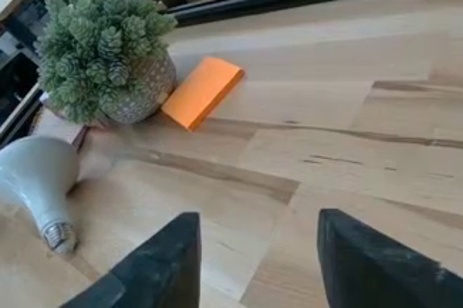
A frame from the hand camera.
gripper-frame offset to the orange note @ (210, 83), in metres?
left: 0.022; down: 0.037; forward: 0.353
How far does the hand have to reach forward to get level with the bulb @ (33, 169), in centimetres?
33.5
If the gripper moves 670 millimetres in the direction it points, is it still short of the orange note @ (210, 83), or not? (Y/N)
N
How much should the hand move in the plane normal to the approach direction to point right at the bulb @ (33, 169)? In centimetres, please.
left: 20.1; down: 12.1
